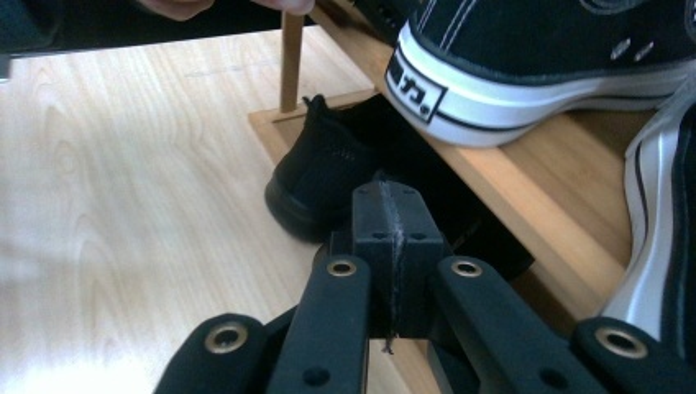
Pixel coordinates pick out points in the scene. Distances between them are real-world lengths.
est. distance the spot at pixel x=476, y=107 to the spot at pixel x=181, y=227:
272mm
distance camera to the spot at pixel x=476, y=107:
141mm
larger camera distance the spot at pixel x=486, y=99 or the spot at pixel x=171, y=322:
the spot at pixel x=171, y=322
